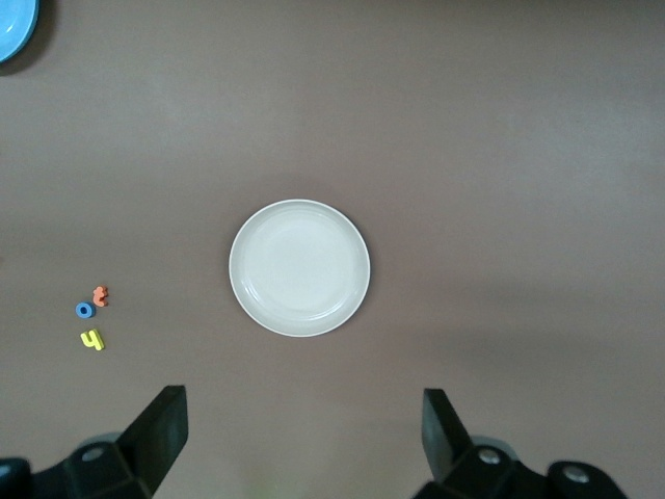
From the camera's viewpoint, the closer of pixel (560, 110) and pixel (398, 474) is pixel (560, 110).
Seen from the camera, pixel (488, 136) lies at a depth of 0.548 m.
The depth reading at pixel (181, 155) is 0.570 m.
